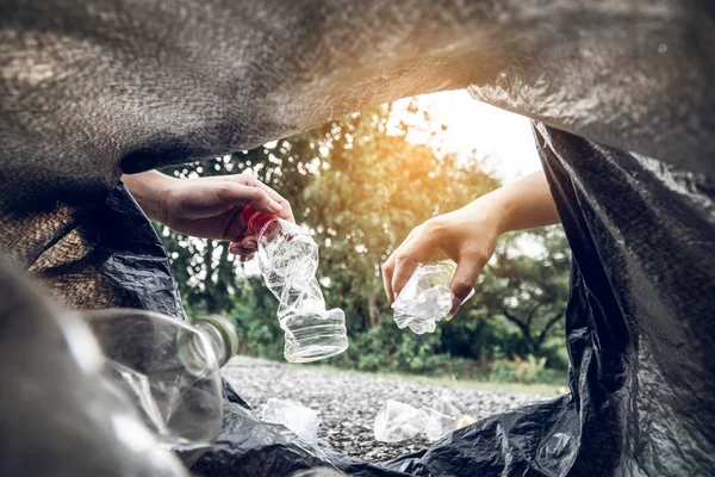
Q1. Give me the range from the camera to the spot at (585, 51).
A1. Roughly 0.335 m from the viewpoint.

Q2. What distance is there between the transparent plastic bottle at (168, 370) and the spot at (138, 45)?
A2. I get 0.147 m.

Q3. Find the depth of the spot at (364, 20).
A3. Its depth is about 0.335 m.

